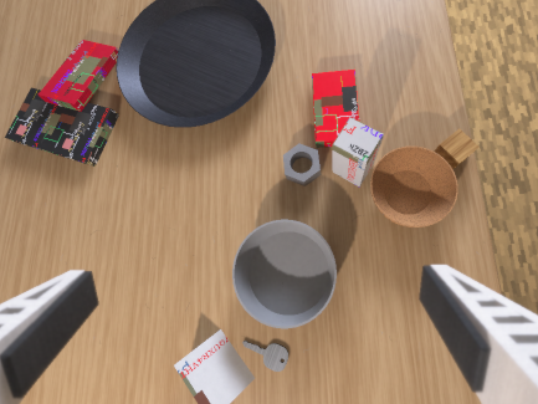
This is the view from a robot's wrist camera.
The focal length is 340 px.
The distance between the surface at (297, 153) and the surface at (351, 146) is 4 in.
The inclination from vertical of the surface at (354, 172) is 0 degrees.
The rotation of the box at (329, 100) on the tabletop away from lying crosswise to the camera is 89 degrees.
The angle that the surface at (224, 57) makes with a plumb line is 90 degrees.
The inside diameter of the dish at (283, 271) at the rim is 4 in.
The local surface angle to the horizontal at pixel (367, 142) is 0 degrees.
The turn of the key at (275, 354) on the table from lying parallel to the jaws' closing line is 22 degrees.
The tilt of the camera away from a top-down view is 16 degrees.
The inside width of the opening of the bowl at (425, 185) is 3 in.
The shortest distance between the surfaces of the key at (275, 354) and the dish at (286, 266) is 1 in.
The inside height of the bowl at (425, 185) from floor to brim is 1 in.
